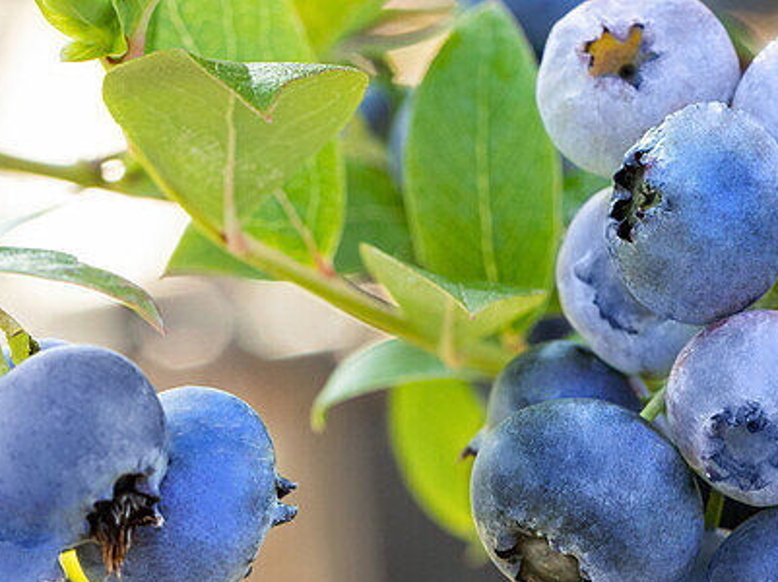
* **the blueberry seen at (586, 507) depth value (centimeters):** 17.1
* **depth at the point at (637, 37) (centimeters):** 17.7
* **camera range to the point at (109, 412) (centimeters):** 16.4
